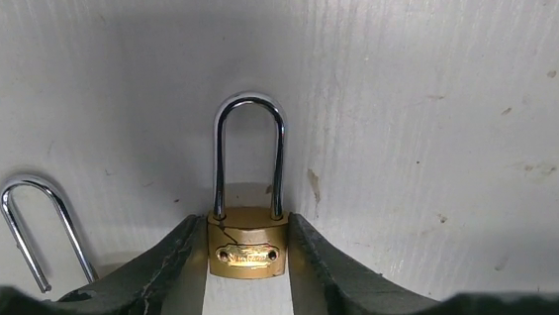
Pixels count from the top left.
How wide is the small brass padlock, so I know how far to open the claw? Answer in a sentence.
Answer: From the image, the width of the small brass padlock is estimated at 2.4 cm.
Next: overall length of the small brass padlock. Answer in a sentence.
Answer: Based on the photo, the length of the small brass padlock is estimated at 6.8 cm.
